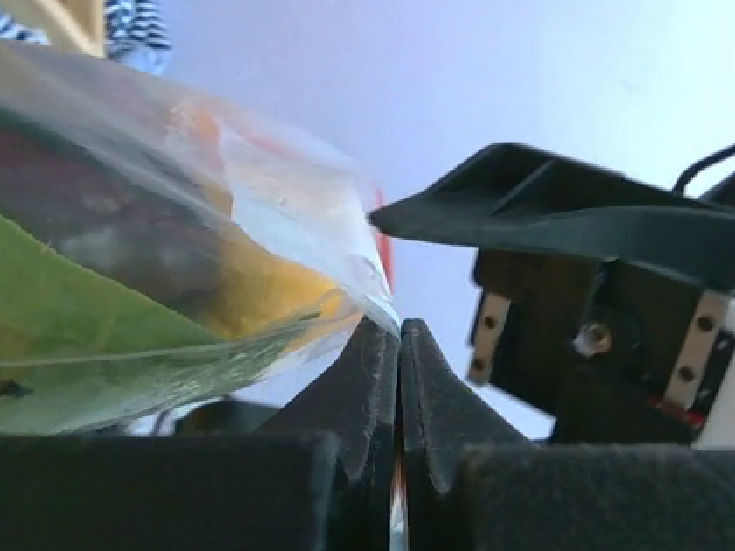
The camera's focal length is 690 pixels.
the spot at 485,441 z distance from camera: 8.1 centimetres.
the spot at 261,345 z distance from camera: 13.7 centimetres.
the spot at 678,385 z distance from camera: 23.9 centimetres.
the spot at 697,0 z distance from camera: 64.4 centimetres.
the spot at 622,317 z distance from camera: 25.5 centimetres.
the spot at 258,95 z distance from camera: 68.2 centimetres.
